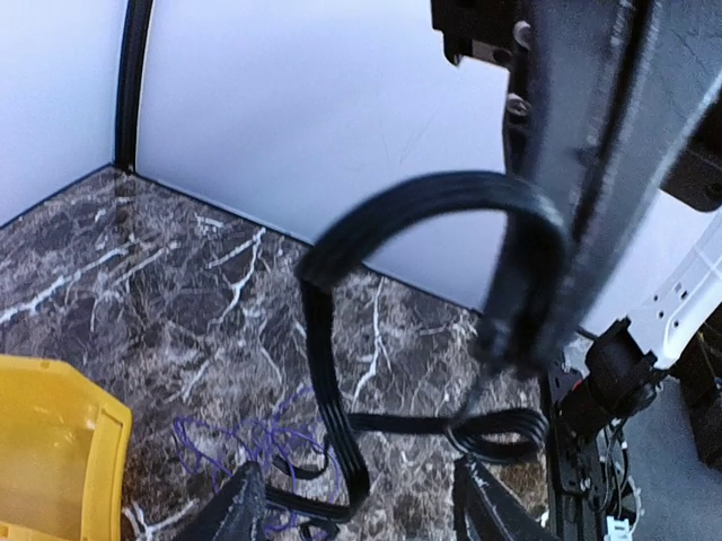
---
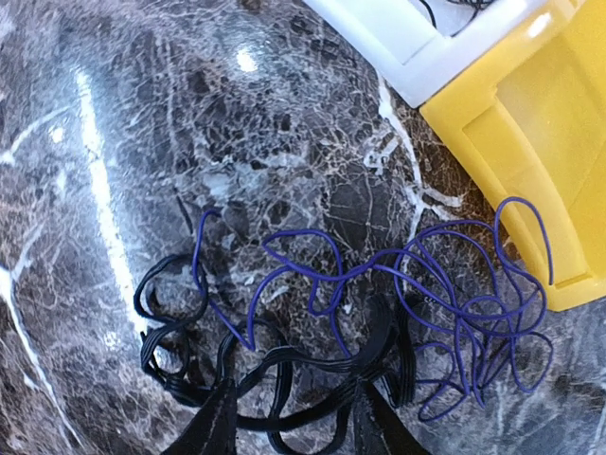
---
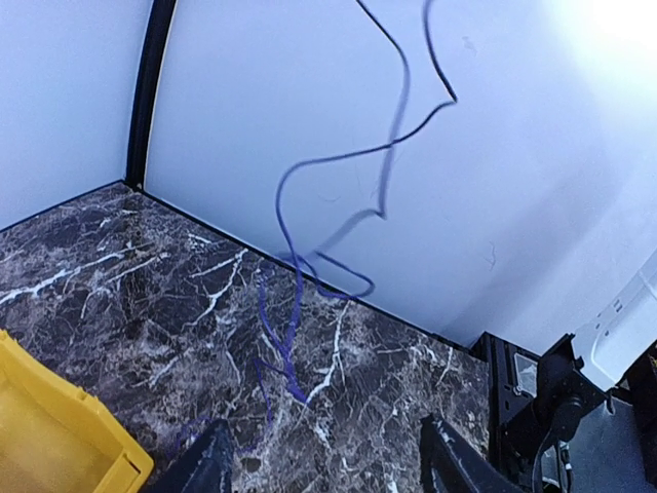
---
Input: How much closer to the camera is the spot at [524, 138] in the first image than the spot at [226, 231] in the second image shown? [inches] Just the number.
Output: 2.2
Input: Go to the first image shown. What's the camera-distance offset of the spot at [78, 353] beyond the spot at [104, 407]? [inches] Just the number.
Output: 2.7
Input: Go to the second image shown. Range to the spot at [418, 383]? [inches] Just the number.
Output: 5.7
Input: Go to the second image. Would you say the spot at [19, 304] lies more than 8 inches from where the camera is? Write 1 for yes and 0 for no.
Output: 0
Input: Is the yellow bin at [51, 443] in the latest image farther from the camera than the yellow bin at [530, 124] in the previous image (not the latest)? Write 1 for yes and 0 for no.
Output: 1
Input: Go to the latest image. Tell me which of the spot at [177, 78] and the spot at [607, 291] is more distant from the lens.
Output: spot at [177, 78]
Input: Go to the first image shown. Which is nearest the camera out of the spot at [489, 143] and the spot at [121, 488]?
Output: spot at [121, 488]
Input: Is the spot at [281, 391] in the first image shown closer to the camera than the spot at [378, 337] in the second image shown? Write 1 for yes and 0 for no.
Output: 0
